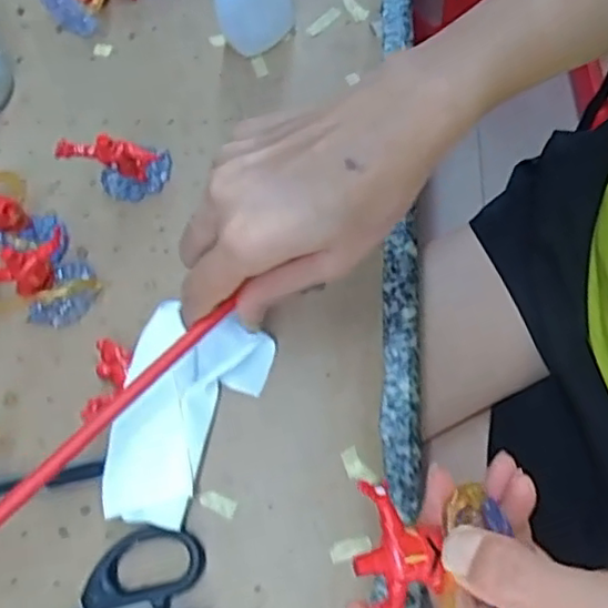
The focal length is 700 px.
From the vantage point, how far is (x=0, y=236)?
391 millimetres

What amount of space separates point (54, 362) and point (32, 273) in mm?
49

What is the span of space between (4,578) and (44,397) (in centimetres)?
8.0

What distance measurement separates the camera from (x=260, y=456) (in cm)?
34.5

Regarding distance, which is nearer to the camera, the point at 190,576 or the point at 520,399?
the point at 190,576

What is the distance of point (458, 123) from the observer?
0.878 feet

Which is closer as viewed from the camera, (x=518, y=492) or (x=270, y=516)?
(x=518, y=492)

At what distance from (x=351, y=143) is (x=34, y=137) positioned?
0.774 feet

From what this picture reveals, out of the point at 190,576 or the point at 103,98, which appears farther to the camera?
the point at 103,98

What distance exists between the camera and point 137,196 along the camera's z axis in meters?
0.395

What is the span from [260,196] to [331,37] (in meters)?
0.189

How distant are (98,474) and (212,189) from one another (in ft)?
0.515

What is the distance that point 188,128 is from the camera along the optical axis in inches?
15.89

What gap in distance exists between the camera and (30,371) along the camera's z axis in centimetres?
37.3

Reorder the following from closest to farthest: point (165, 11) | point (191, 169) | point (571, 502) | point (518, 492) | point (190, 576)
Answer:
point (518, 492), point (190, 576), point (191, 169), point (165, 11), point (571, 502)

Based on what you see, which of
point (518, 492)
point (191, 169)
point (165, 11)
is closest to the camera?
point (518, 492)

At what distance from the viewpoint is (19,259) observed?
345 mm

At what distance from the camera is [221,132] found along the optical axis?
398mm

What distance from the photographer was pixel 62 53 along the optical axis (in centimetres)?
43.9

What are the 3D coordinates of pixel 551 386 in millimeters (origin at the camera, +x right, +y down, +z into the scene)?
(180, 59, 501)

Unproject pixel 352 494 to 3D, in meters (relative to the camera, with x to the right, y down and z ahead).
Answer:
(0.023, 0.087, 0.337)

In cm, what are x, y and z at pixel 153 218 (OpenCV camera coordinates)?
(-8.2, -4.8, 39.1)
